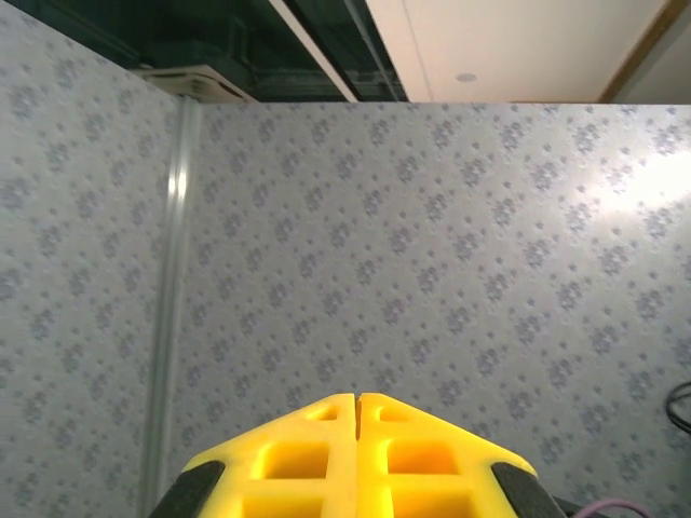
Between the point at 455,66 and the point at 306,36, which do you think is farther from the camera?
the point at 455,66

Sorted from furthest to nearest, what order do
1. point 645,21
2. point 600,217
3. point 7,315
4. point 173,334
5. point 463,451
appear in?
point 645,21, point 173,334, point 600,217, point 7,315, point 463,451

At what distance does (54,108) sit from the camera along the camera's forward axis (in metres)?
0.63

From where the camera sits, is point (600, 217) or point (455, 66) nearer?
point (600, 217)

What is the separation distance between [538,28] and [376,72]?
1.46m

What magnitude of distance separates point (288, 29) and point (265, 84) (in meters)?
0.55

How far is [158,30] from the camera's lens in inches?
133.41

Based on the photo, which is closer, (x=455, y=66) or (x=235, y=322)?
(x=235, y=322)

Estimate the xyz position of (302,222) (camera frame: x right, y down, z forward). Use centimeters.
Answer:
(-9.3, -7.1, 82.1)

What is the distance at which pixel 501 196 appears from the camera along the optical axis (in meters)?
0.72

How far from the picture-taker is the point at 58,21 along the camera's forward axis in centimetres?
308.9

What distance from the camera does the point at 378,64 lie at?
10.726 ft

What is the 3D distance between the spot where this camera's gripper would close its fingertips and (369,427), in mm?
20

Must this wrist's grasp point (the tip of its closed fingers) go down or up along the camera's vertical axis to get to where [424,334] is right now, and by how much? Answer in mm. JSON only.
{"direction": "down", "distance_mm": 97}

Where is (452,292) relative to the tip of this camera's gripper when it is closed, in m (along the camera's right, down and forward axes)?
(0.178, 0.023, 0.650)

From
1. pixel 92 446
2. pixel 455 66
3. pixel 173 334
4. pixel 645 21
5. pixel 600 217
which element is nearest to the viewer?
pixel 600 217

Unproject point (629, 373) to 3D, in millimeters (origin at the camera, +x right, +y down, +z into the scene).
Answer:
(443, 181, 665)

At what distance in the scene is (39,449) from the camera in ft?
2.18

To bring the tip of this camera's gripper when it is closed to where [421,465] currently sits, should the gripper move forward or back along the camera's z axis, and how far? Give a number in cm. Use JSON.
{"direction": "back", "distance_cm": 2.0}

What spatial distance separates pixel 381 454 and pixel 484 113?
2.476 feet

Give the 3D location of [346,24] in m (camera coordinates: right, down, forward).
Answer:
(-0.035, -1.734, 3.098)

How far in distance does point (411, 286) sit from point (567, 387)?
0.30m

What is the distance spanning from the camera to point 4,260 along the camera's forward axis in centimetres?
58.6

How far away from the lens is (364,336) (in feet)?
2.58

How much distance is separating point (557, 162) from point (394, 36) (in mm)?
2257

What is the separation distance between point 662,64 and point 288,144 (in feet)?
9.29

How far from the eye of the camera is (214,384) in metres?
0.87
